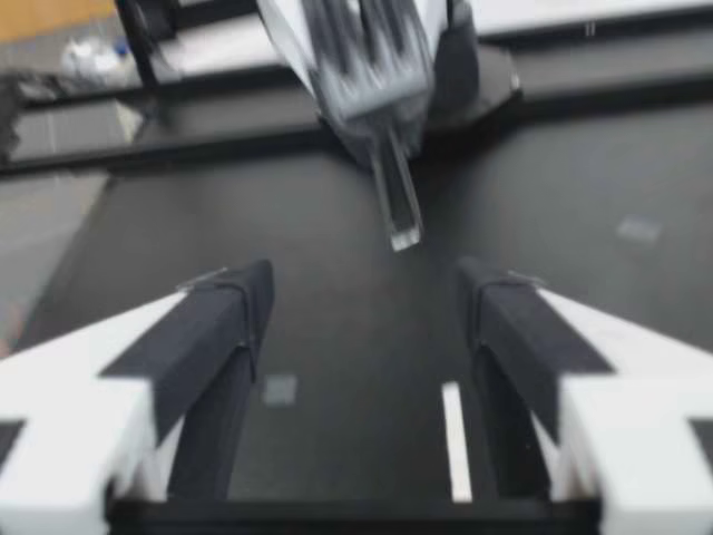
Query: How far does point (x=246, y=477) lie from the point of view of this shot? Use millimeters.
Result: around 402 mm
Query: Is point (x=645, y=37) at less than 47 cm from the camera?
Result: no
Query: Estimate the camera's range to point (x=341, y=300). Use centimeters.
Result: around 51.4 cm
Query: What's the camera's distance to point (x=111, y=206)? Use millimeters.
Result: around 681 mm
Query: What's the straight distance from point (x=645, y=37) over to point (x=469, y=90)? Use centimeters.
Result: around 26.6 cm
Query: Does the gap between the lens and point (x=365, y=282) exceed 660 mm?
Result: no
